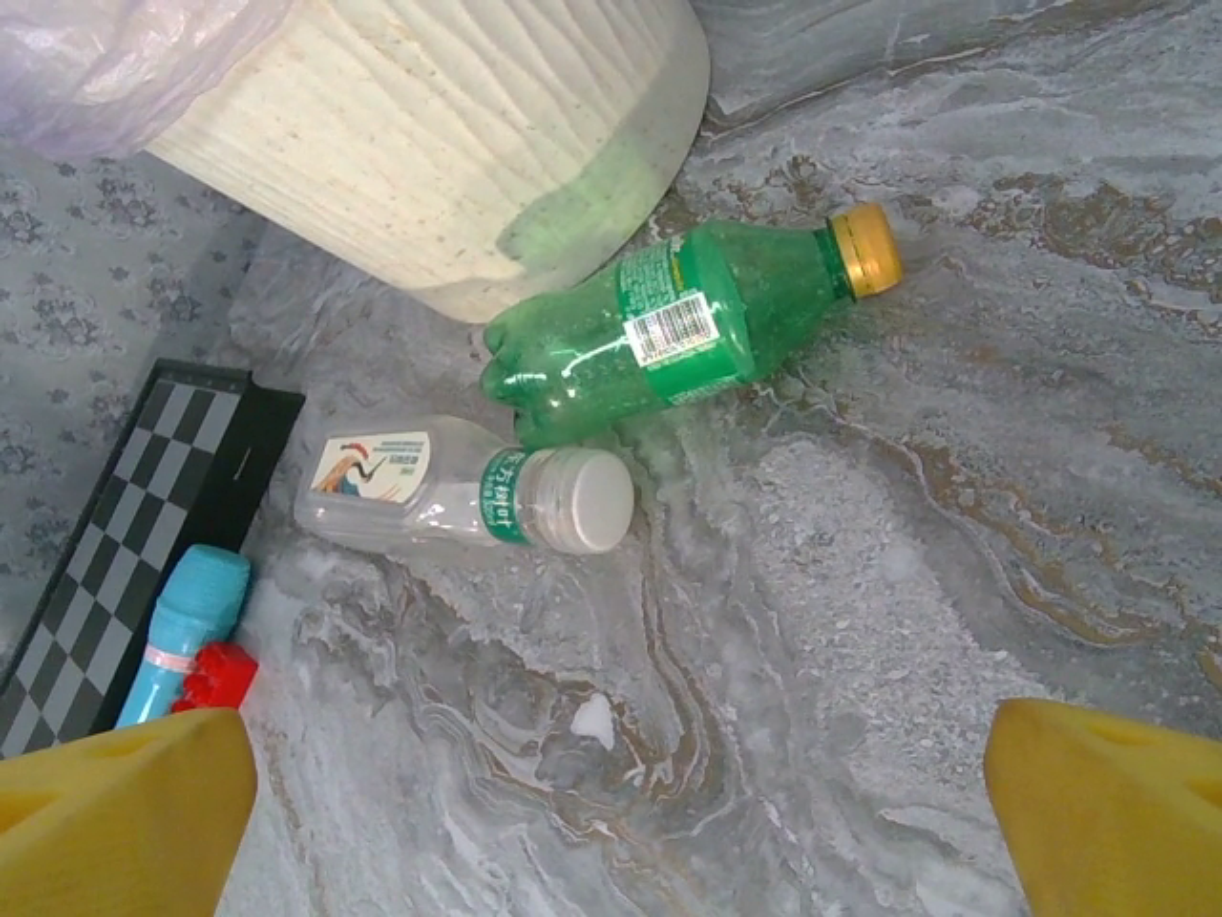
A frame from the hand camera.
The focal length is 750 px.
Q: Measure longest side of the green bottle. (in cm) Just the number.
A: 15.8
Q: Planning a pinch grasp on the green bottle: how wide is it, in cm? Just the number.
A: 5.6
